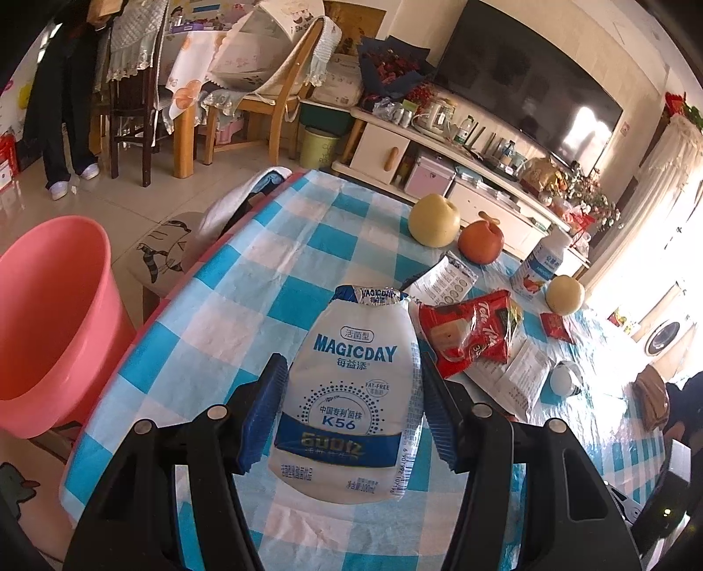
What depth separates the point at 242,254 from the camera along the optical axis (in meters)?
0.27

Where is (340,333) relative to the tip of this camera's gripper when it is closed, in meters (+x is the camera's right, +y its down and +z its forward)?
(-0.005, -0.017, -0.021)

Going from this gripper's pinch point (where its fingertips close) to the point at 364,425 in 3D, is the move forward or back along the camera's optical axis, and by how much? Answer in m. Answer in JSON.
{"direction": "back", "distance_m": 0.041}

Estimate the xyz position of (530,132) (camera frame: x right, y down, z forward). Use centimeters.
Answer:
(108.2, -96.0, 117.2)

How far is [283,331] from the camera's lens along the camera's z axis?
0.735 ft

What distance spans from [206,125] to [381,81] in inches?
37.67

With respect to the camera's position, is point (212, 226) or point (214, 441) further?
point (212, 226)

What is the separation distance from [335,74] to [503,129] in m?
1.05

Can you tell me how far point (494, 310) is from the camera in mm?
252

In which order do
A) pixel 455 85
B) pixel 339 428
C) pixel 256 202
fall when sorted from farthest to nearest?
pixel 455 85 > pixel 256 202 > pixel 339 428

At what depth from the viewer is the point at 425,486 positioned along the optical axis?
164mm

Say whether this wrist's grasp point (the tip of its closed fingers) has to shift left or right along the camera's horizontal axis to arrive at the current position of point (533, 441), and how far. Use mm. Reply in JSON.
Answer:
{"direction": "right", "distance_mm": 56}

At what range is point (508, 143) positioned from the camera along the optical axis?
1.27 m

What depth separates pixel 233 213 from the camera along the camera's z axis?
1.022 ft

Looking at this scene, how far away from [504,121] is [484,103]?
0.583 ft

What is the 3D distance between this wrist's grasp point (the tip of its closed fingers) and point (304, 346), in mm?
31

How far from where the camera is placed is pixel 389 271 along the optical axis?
0.33 metres

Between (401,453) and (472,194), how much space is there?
1.48 metres

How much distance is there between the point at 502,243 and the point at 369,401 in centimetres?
40.0

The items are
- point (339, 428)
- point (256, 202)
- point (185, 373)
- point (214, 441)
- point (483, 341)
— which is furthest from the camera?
point (256, 202)

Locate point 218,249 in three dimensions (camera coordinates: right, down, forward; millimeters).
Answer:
(-140, -43, 255)

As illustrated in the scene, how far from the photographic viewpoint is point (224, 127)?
1.26 metres

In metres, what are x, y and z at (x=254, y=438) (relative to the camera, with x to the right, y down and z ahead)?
(-0.030, 0.045, 0.069)

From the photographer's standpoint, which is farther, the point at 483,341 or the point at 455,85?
the point at 455,85

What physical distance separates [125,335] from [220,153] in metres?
1.59

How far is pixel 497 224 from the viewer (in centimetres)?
135.4

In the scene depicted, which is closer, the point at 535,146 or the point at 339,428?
the point at 339,428
